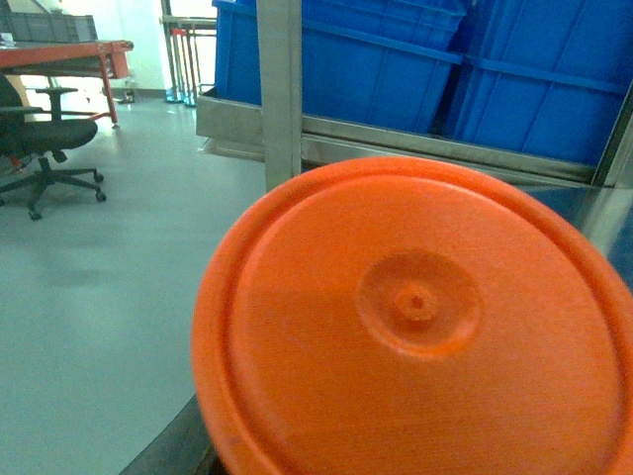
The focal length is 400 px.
Operator: Camera-to-spot at pixel column 610, row 151 range?
Robot: Approx. 71.7 cm.
Operator: i need the depth for the orange disc at column 416, row 326
Robot: Approx. 7.3 cm.
Operator: distance from camera to the spot at pixel column 608, row 161?
Robot: Approx. 72.1 cm.
Operator: please estimate depth for the spot at pixel column 254, row 41
Robot: Approx. 72.0 cm.
Operator: ok so the spot at pixel column 228, row 294 and the spot at pixel column 278, row 101, which one is further away from the camera in this shot
Robot: The spot at pixel column 278, row 101.
Operator: Give the 3D distance separating the orange disc at column 416, row 326 and the spot at pixel column 254, row 41.
Robot: Approx. 76.7 cm.
